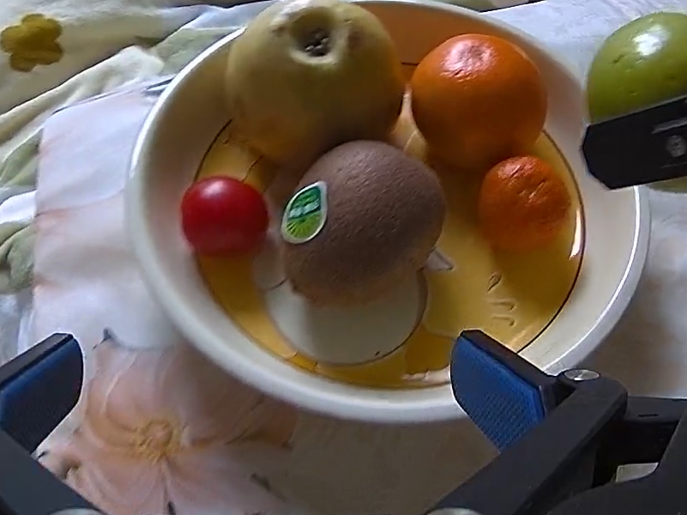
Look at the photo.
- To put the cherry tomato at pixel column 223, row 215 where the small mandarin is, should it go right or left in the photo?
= right
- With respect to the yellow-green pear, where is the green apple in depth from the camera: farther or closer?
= closer
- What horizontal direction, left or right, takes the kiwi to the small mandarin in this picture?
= right
